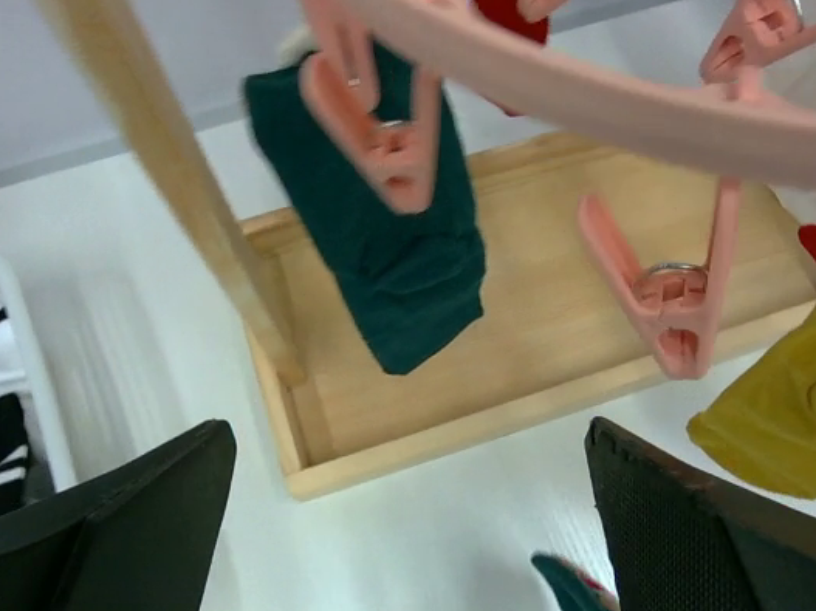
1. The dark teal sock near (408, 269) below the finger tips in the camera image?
No.
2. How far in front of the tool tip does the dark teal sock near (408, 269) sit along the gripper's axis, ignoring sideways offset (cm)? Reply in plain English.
It's 15.3 cm.
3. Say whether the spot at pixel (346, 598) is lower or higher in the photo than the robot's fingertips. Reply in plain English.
The spot at pixel (346, 598) is lower in the photo.
